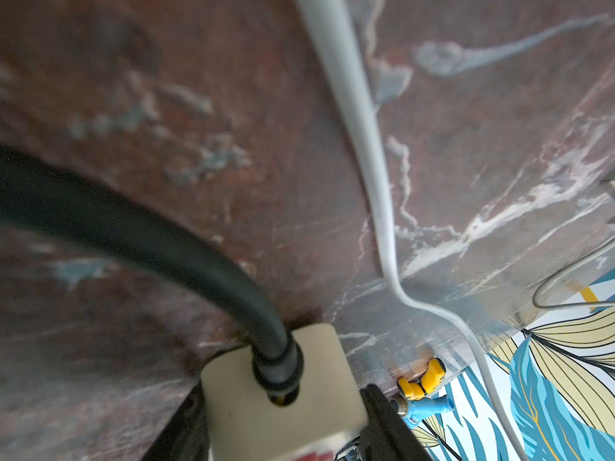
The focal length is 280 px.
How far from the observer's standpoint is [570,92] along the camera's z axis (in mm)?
73

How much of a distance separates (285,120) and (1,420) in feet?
0.291

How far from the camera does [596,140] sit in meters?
0.100

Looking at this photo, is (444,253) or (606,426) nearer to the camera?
(444,253)

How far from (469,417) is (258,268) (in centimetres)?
84.5

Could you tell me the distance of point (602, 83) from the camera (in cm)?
7.7

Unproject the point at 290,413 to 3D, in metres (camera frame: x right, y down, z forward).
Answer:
(-0.005, 0.047, 0.077)

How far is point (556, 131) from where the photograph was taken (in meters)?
0.083

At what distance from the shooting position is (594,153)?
0.107 m

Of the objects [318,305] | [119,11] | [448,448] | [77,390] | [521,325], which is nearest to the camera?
[119,11]

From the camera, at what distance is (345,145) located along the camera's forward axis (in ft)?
0.168

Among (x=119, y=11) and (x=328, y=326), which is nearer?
(x=119, y=11)

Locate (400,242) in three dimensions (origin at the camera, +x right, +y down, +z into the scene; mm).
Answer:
(27, 4, 87)

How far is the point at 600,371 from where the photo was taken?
0.531 metres

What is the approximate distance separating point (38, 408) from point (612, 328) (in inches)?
29.83

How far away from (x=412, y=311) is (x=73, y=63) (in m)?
0.149

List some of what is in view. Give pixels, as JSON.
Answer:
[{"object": "black cord", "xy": [98, 220]}]

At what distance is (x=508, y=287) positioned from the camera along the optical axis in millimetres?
210
